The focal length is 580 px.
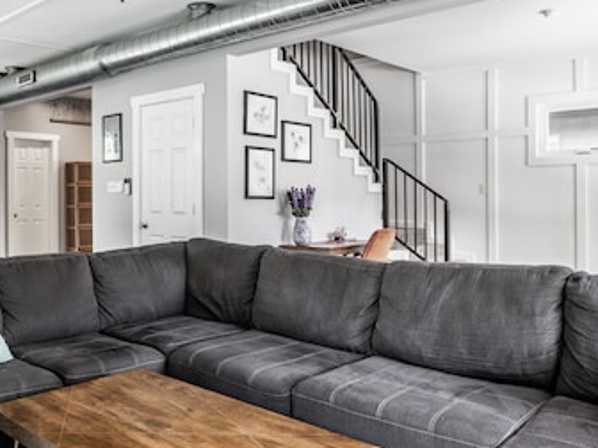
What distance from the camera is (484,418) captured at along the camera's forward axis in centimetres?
206

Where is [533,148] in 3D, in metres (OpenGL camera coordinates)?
(2.52, 0.84, -6.66)

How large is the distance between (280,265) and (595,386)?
159cm

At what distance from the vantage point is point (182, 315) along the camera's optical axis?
3.67 metres

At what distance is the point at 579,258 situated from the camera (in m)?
6.50

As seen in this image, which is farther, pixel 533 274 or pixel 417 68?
pixel 417 68

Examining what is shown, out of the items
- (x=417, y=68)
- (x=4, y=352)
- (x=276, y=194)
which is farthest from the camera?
(x=417, y=68)

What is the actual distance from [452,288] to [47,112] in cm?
688

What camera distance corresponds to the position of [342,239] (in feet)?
19.5

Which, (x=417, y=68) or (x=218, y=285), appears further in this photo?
(x=417, y=68)

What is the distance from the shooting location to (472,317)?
2.60 meters

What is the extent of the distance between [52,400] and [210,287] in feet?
5.07

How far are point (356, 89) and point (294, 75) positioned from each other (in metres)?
1.84

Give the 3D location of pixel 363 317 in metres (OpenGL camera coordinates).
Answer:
(0.30, -0.45, -2.92)

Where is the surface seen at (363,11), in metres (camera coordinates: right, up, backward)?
(0.40, 1.36, -3.73)

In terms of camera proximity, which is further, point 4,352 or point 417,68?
point 417,68

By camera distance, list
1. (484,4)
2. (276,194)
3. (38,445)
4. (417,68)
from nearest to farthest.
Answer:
(38,445) → (484,4) → (276,194) → (417,68)

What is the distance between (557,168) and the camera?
6.53 m

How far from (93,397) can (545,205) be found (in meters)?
5.71

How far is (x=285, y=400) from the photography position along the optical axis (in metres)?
2.39

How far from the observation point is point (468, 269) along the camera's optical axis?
2.75 m

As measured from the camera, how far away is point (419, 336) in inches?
106

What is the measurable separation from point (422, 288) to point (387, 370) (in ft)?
1.45
